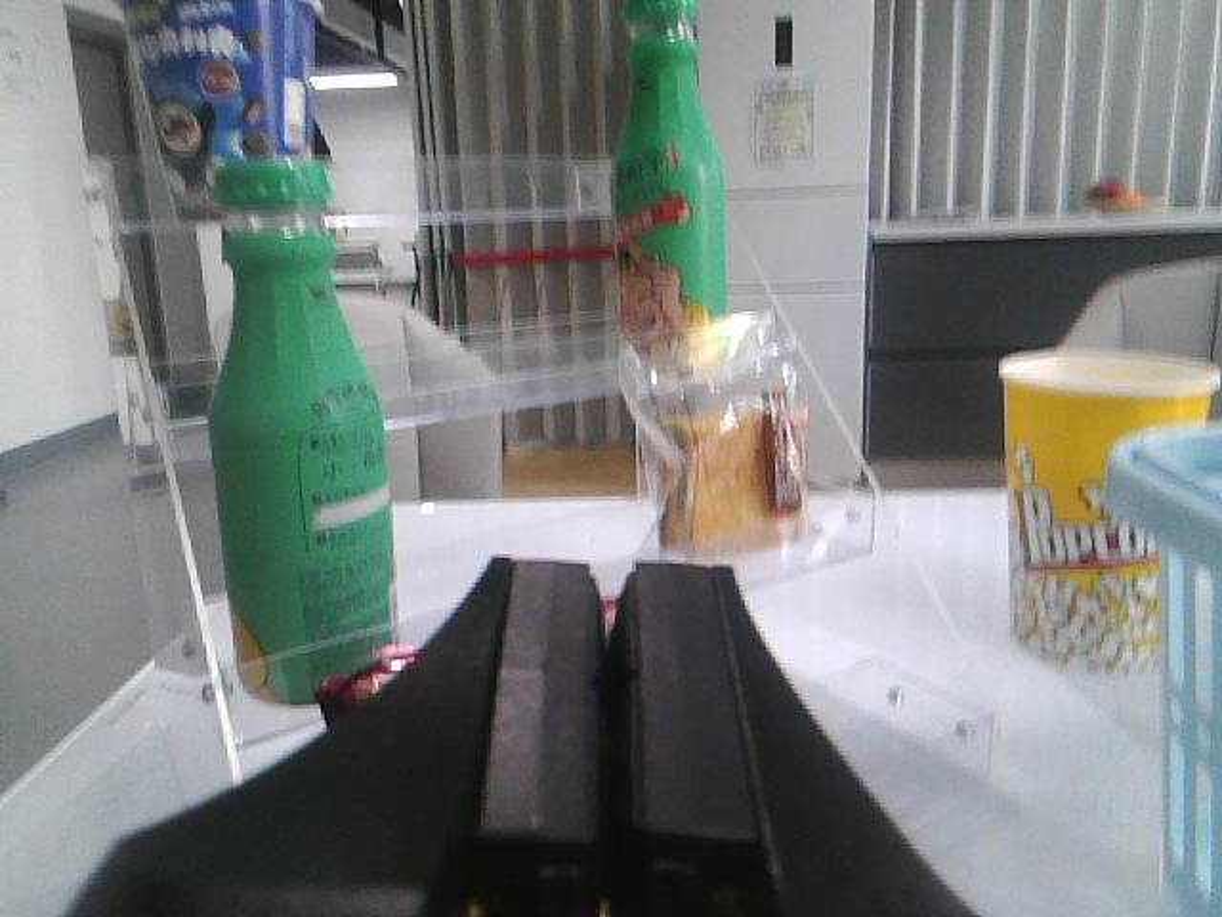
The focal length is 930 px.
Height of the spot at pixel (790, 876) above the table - 24 cm.
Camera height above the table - 29 cm.
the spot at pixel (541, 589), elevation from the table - 24 cm.
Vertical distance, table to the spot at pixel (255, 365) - 23 cm.
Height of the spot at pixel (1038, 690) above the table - 0 cm.
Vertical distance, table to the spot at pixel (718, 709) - 24 cm.
